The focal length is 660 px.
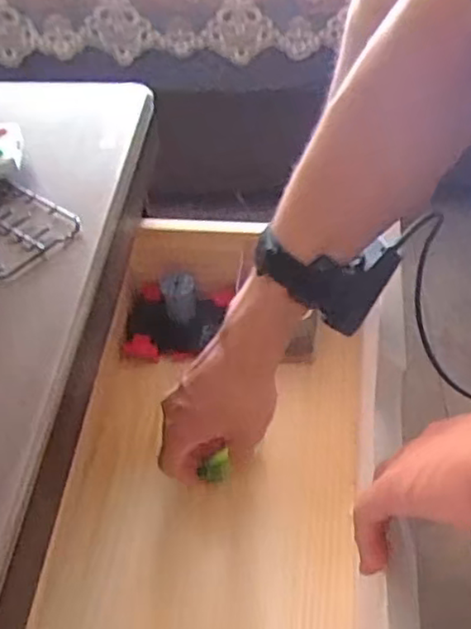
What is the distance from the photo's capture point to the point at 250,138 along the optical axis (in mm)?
1053

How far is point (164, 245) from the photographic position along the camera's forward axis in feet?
2.221

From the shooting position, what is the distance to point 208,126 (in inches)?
40.75

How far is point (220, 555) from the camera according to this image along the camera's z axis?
565mm

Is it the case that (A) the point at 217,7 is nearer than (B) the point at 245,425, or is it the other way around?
(B) the point at 245,425

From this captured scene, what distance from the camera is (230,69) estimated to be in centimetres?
96.2

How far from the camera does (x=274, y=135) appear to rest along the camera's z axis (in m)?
1.045

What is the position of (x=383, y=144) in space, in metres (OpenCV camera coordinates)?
(0.082, -0.093, 0.370)

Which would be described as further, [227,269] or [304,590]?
[227,269]

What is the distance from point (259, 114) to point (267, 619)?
0.726 m

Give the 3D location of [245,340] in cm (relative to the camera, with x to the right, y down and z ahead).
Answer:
(0.8, 1.9, 46.2)

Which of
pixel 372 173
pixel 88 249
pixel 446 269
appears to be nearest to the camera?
pixel 372 173

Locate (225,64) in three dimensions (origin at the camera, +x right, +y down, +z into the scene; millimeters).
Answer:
(-11, -341, 958)

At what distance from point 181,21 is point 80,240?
558 mm

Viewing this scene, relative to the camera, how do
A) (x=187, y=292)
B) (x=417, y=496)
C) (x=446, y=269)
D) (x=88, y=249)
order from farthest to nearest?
(x=446, y=269) > (x=187, y=292) > (x=88, y=249) > (x=417, y=496)

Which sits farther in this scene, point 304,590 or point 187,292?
point 187,292

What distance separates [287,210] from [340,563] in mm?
335

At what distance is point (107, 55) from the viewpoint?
0.957 m

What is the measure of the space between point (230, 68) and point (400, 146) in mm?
646

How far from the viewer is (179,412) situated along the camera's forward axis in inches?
19.43

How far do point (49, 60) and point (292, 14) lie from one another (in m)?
0.333

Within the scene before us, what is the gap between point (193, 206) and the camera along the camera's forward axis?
116.1cm

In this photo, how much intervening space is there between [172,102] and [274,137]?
0.161 meters
